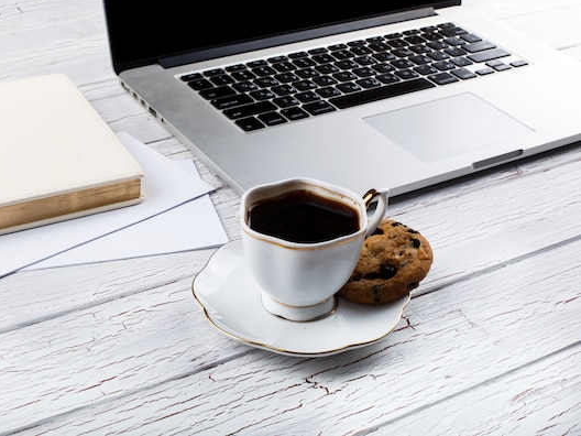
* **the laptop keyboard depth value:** 109.1 centimetres
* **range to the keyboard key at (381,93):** 105.5 centimetres
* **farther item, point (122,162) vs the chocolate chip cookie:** Point (122,162)
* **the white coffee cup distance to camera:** 75.5 centimetres
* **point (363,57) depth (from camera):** 112.4 centimetres
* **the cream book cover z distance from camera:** 93.1 centimetres
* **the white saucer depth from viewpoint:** 78.5 centimetres
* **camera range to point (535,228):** 91.0 centimetres
